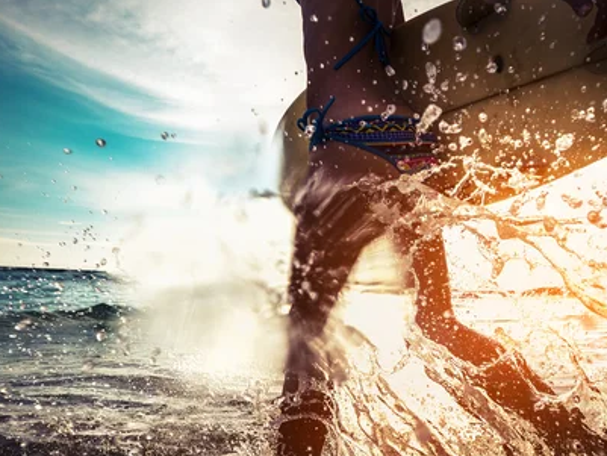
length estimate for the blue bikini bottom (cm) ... 27.0
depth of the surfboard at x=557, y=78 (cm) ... 132.7
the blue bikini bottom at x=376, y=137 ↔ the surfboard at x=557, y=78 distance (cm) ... 59.8
